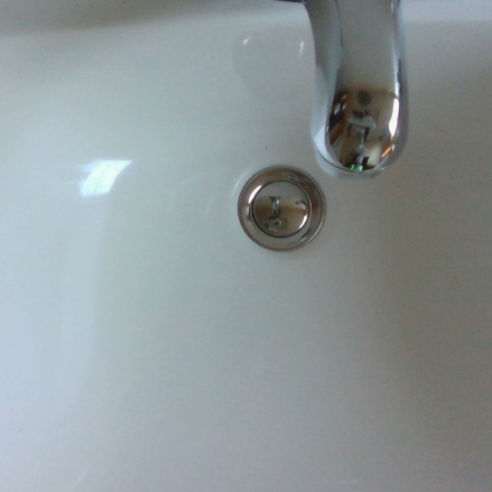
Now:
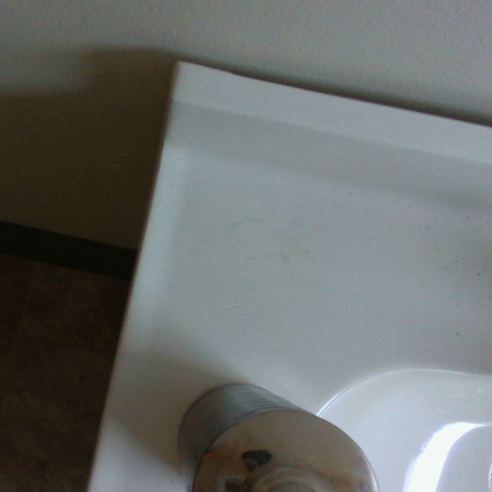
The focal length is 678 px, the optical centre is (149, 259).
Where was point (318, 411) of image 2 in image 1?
out of view
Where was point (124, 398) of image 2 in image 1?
out of view
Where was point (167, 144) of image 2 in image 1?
out of view
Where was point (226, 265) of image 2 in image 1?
out of view
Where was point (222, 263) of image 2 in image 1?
out of view
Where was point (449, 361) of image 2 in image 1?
[25, 23]
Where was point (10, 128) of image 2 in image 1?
out of view
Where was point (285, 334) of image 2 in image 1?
out of view
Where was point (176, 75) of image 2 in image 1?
out of view
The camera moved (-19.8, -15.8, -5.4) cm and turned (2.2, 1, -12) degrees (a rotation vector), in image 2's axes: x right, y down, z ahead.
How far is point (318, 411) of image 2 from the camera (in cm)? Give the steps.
In image 1: out of view, so can't triangulate
Depth ≈ 36.3 cm
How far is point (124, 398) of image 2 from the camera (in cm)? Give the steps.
In image 1: out of view, so can't triangulate
Depth ≈ 36.4 cm
